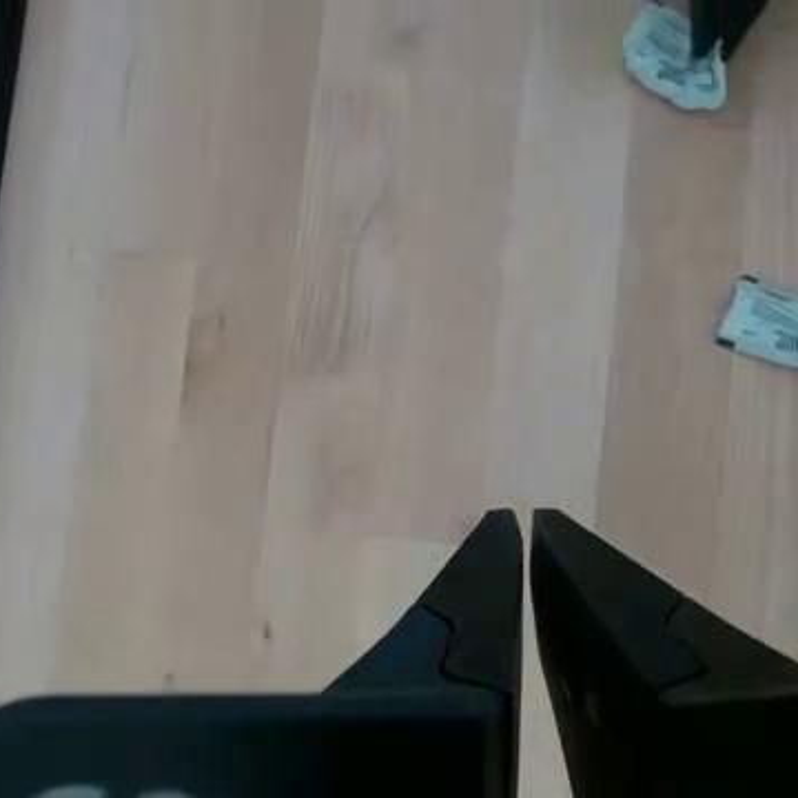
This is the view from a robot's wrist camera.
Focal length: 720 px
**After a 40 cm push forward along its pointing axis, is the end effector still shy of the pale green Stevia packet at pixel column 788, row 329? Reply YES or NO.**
NO

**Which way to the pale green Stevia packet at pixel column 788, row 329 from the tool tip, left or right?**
With respect to the fingers, the pale green Stevia packet at pixel column 788, row 329 is located on the right.

